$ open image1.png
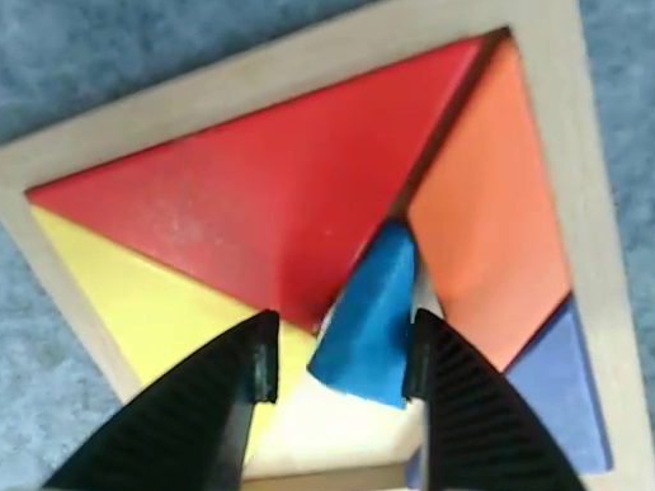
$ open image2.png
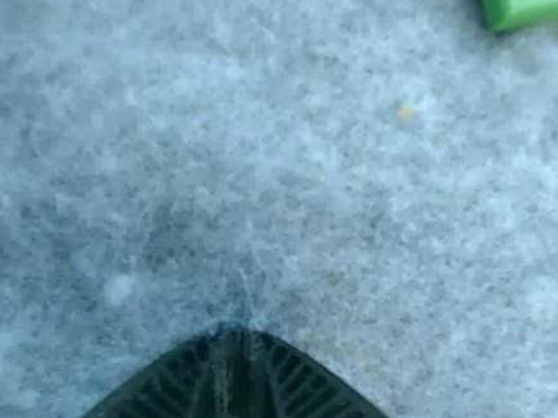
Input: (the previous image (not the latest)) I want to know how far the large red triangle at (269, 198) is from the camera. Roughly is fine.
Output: 11 cm
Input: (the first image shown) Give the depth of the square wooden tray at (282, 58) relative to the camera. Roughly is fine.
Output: 10 cm
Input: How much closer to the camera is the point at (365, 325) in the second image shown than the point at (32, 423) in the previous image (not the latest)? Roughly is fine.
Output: 5 cm
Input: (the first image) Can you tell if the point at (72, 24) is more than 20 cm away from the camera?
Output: no
